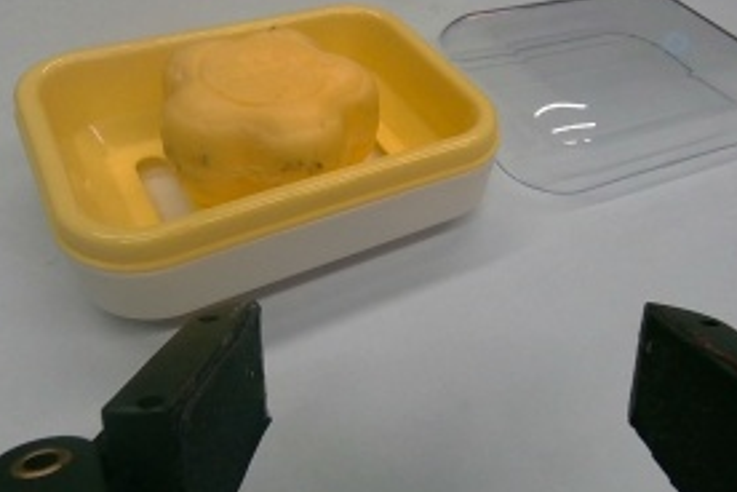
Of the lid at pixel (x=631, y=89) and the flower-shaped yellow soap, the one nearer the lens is the flower-shaped yellow soap.
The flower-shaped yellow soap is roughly six centimetres across.
